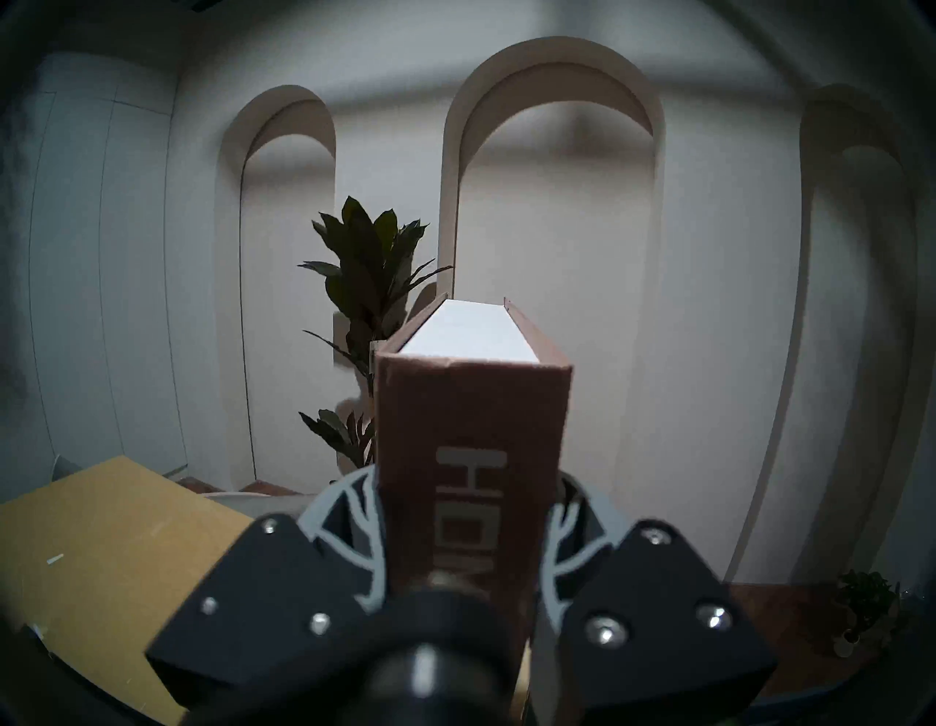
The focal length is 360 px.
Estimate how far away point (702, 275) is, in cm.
111.1
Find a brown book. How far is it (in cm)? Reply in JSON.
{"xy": [472, 384], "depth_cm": 8.0}
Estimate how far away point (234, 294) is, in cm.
189.5
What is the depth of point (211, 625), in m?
0.053
